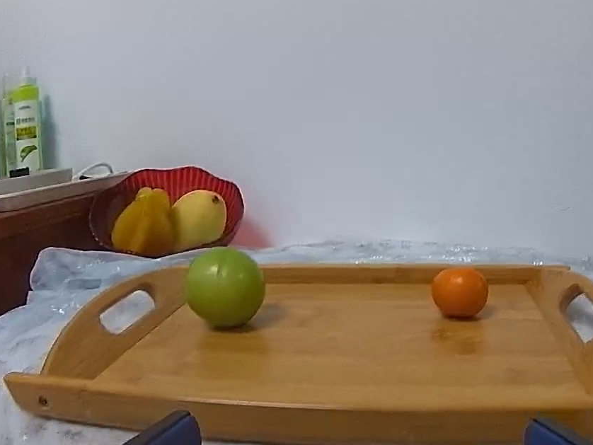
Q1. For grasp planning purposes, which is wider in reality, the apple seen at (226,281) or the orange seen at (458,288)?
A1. The apple

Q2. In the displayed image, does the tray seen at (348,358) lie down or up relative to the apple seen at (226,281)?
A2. Down

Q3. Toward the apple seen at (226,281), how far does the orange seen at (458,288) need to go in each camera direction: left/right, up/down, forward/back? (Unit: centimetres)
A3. 16.7 centimetres left, 0.4 centimetres up, 1.5 centimetres back

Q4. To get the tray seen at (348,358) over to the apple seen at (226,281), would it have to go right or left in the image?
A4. Left

